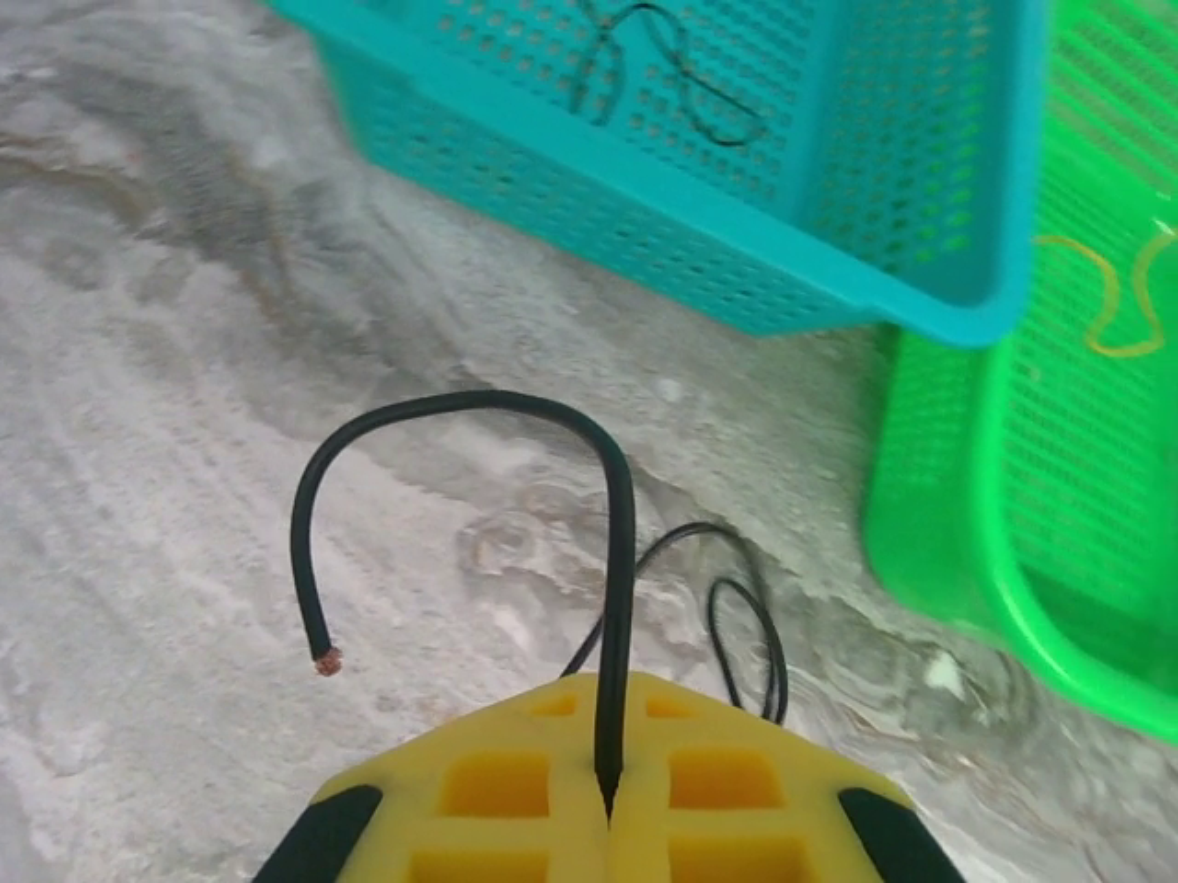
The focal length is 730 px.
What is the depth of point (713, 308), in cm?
29.7
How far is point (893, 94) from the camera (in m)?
0.322
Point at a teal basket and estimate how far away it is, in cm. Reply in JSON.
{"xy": [873, 197], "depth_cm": 30.6}
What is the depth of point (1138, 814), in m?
0.345
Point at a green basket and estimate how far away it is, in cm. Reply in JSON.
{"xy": [1024, 501], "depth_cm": 35.8}
